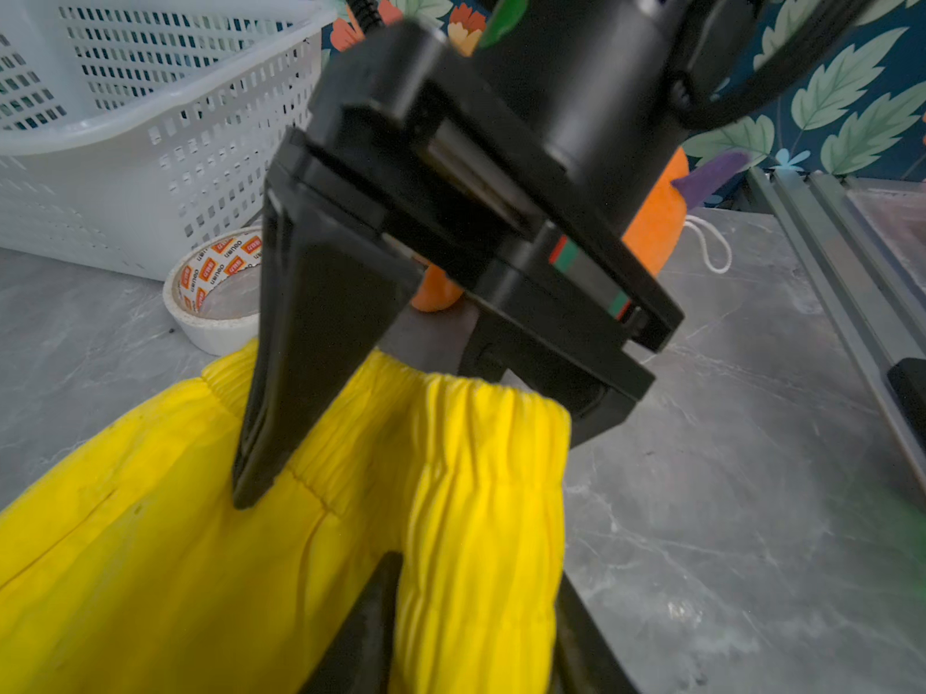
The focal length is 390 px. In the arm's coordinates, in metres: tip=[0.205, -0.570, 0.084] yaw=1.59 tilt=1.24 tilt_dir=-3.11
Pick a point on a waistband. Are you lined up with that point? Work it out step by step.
Waistband: pixel (478, 480)
Where the gripper would land if lowered straight down: (466, 575)
Offset right in the picture ≈ 0.003 m
Offset up in the picture ≈ 0.004 m
Picture right, in the arm's axes = (cos(yaw), sin(yaw)) = (cos(1.59), sin(1.59)) = (-0.019, 1.000)
Picture up, in the arm's axes = (-sin(yaw), cos(yaw)) = (-1.000, -0.019)
Move = offset right × picture right + offset up × picture up = 0.003 × (-0.019, 1.000) + 0.004 × (-1.000, -0.019) = (-0.004, 0.003) m
New position = tip + move = (0.205, -0.570) + (-0.004, 0.003) = (0.201, -0.567) m
Distance to move = √((-0.004)² + 0.003²) = 0.005 m
Lined up (within 0.02 m)? 0.005 < 0.02, so yes
